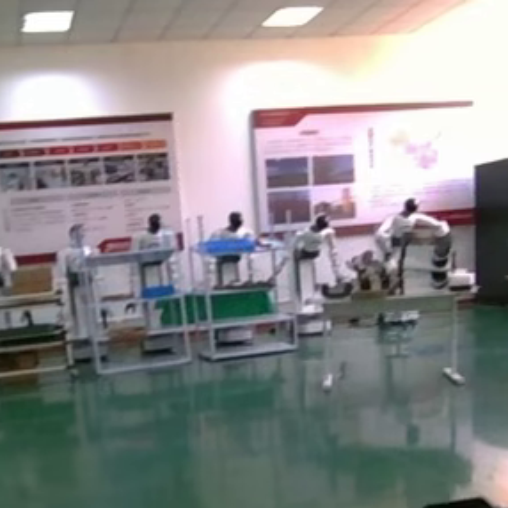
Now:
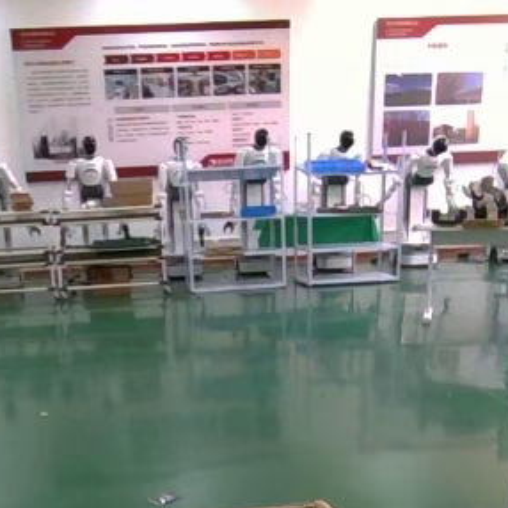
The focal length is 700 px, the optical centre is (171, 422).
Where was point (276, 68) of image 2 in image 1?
[163, 157]
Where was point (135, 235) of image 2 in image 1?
[38, 321]
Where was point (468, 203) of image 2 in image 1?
[353, 276]
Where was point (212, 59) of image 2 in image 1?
[101, 151]
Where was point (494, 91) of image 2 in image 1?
[364, 171]
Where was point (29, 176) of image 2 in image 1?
out of view
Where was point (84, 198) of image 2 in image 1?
out of view
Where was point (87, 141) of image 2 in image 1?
out of view
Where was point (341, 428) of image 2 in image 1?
[257, 503]
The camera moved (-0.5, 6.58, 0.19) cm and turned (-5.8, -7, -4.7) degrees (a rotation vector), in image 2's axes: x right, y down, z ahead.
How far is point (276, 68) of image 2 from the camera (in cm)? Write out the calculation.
In image 1: (163, 157)
Lens distortion: small
Corrected for the turn = (163, 157) rotated by (5.8, 7, 4.7) degrees = (276, 74)
Parallax in y = 74 - 68 = 6 px, too small to triangulate
Depth by eye ~ 599.8 cm
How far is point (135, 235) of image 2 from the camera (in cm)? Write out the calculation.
In image 1: (38, 321)
Lens distortion: small
Corrected for the turn = (38, 321) rotated by (5.8, 7, 4.7) degrees = (135, 242)
Parallax in y = 242 - 235 = 7 px, too small to triangulate
Depth by eye ~ 586.3 cm
